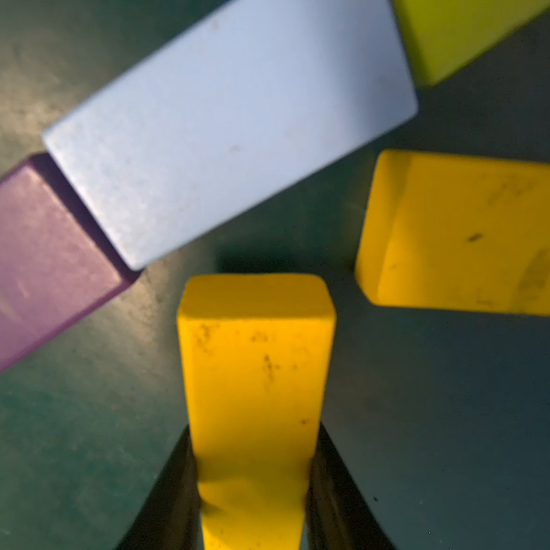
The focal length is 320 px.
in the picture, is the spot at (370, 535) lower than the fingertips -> yes
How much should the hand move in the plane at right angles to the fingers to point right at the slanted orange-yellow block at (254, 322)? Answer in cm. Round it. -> 0 right, 5 up
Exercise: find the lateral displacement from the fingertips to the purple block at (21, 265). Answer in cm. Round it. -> 5 left
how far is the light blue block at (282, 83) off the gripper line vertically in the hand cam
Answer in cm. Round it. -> 9 up
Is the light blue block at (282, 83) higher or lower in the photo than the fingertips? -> higher
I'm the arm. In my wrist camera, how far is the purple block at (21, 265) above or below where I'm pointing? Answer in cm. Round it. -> 6 up
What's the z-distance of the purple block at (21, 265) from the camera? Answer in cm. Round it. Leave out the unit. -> 6
